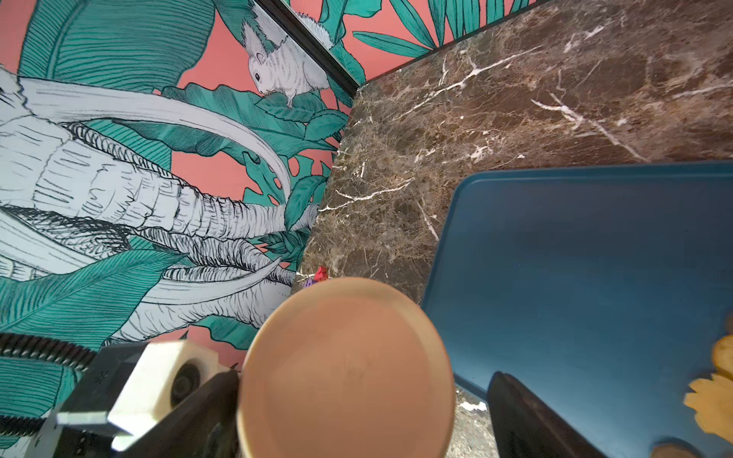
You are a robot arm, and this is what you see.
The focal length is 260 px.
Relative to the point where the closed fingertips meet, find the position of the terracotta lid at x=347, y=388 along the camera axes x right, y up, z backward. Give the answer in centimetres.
(-0.6, -0.2, 0.1)
